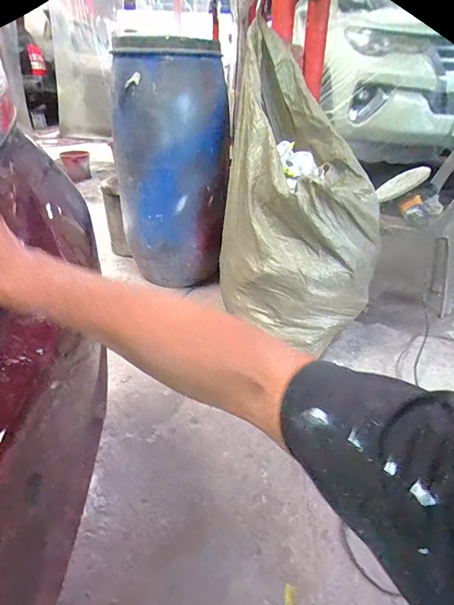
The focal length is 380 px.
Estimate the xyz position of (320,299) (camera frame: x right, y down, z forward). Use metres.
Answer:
(0.308, -0.010, 1.238)

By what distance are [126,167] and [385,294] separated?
56.70 inches

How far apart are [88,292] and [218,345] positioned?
113mm

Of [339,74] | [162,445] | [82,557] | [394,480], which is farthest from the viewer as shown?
[339,74]

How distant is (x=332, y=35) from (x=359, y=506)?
2.76 m

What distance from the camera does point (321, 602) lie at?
29.41 inches

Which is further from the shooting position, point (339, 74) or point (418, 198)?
point (339, 74)

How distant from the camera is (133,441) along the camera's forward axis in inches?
40.08

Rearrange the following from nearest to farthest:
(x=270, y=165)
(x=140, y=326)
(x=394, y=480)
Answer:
(x=394, y=480)
(x=140, y=326)
(x=270, y=165)

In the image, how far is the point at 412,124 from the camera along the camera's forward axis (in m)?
2.11

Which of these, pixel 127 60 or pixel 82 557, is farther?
pixel 127 60

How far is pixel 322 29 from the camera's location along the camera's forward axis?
46.84 inches

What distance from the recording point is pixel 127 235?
168.9 cm

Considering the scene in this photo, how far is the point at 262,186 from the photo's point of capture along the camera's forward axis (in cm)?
115.1

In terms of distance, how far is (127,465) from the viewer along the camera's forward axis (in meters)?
0.96

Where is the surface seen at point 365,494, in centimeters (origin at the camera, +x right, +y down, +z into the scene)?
(8.9, 12.3, 24.1)

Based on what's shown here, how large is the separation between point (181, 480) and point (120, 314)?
78.0 cm

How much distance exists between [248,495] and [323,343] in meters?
0.59

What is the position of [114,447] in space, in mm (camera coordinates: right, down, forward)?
(-300, 387, 1002)

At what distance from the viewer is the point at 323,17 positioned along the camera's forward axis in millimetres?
1172

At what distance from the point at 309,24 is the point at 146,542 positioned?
1.54 m

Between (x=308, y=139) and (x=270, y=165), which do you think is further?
(x=308, y=139)

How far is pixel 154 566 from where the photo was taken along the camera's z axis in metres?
0.79
